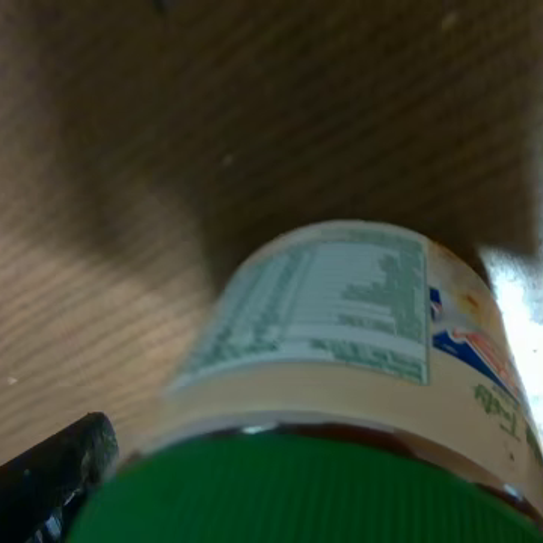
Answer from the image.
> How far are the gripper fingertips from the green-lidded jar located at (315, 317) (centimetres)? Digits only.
3.8
